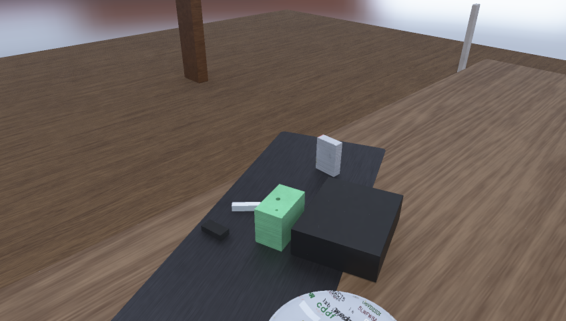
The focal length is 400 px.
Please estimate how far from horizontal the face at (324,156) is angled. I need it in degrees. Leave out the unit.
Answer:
90
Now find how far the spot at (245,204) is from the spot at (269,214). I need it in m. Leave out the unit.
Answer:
0.115
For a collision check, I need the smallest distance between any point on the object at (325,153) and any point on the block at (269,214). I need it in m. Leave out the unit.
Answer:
0.159
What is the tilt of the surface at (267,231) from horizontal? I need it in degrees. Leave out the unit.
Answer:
90
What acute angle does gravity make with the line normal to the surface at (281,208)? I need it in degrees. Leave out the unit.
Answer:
0
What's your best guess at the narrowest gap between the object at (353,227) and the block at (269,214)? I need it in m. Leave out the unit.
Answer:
0.011
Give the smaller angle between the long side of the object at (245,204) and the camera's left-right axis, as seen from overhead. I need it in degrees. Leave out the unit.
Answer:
2
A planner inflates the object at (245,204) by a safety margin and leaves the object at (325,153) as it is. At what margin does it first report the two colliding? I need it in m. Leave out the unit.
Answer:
0.172
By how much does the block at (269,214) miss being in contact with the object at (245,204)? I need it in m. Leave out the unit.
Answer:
0.034
